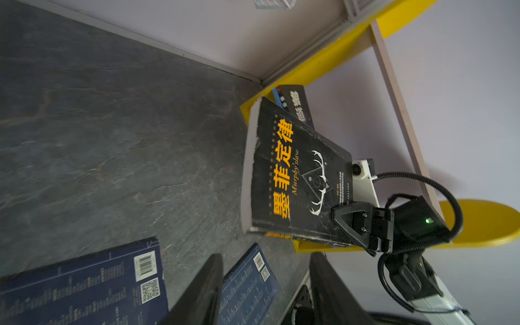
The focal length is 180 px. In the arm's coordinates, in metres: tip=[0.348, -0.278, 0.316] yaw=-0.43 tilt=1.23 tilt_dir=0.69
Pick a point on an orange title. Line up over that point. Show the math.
Orange title: at (282, 176)
Where the gripper would land: (98, 275)
Error right in the picture ≈ 0.078 m
Error up in the picture ≈ 0.087 m
Picture right, in the arm's axes = (cos(yaw), sin(yaw)) = (cos(-0.43), sin(-0.43)) = (0.909, -0.417)
Picture up, in the arm's axes = (-sin(yaw), cos(yaw)) = (0.417, 0.909)
Move = error right · picture right + error up · picture up = 0.078 · (0.909, -0.417) + 0.087 · (0.417, 0.909) = (0.107, 0.047) m
New position = tip + move = (0.348, -0.278) + (0.107, 0.047) = (0.455, -0.231) m
Distance to move = √(0.107² + 0.047²) = 0.117 m
Lined up already (within 0.02 m)? 0.117 ≥ 0.02, so no
